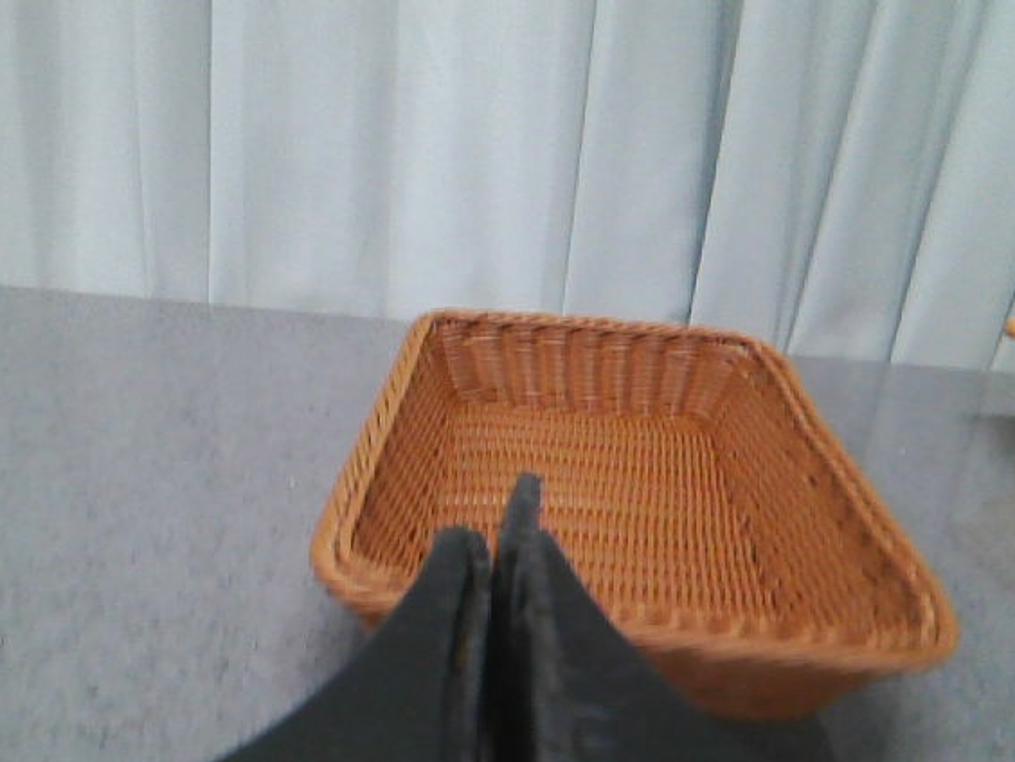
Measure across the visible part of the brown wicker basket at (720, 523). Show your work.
Actual size ≈ 25.4 cm
Edge pixels: (363, 428), (934, 578)
Size in the image = √((934 - 363)² + (578 - 428)²) = 590 px
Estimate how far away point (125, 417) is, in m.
0.568
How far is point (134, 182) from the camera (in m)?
0.751
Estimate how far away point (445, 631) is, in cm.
8.3
